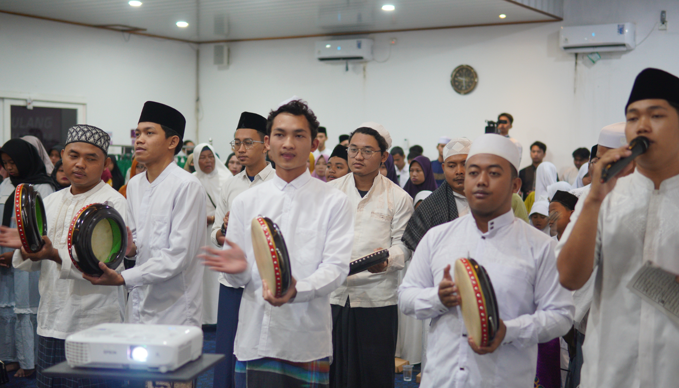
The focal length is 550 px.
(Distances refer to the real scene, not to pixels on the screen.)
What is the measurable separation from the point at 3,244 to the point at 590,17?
8830 mm

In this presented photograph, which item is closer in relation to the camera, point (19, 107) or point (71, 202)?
point (71, 202)

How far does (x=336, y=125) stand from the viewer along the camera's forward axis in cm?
1088

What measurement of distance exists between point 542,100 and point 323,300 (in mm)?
8064

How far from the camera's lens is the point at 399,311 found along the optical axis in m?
4.52

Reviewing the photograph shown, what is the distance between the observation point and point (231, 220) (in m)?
2.32

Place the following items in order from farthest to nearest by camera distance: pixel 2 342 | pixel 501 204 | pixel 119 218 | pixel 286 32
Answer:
pixel 286 32
pixel 2 342
pixel 119 218
pixel 501 204

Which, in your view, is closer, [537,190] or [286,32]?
[537,190]

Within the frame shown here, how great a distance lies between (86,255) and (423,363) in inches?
74.6

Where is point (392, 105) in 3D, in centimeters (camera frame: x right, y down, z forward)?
(101, -169, 1041)

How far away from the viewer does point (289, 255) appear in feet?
7.24

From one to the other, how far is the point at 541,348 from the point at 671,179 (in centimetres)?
147

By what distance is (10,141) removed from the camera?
4.30m

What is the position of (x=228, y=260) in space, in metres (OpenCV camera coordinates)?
(-0.41, 0.24, 2.00)

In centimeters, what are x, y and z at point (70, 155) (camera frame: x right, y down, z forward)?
(-147, -21, 299)

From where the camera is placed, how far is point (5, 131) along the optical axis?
9.41 metres

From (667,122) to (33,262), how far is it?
9.64ft

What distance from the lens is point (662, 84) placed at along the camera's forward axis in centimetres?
171

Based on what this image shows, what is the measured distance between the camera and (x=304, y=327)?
2.17 meters

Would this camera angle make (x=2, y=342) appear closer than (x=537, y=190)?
Yes

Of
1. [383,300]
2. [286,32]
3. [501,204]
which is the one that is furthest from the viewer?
[286,32]

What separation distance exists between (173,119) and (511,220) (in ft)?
6.21

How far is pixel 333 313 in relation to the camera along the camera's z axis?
3021mm
